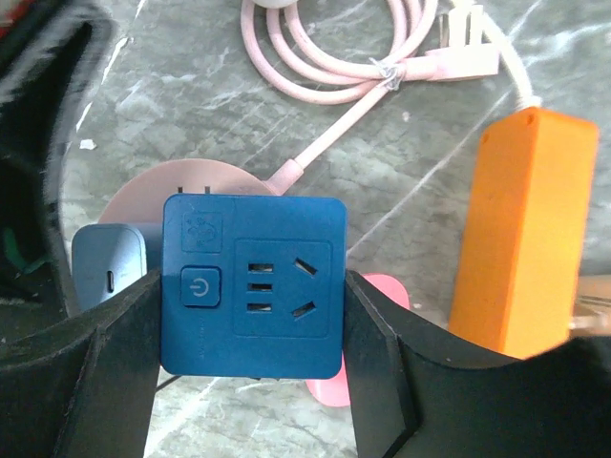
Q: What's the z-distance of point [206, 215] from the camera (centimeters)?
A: The range from the camera to point [206, 215] is 12.9 cm.
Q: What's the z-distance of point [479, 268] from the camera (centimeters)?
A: The range from the camera to point [479, 268] is 22.1 cm.
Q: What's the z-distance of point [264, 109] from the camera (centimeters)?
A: The range from the camera to point [264, 109] is 23.0 cm.
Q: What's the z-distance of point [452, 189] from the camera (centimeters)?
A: The range from the camera to point [452, 189] is 24.5 cm.
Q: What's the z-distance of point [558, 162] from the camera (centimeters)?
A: The range from the camera to point [558, 162] is 20.0 cm.
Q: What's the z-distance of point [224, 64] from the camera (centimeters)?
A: The range from the camera to point [224, 64] is 22.7 cm.
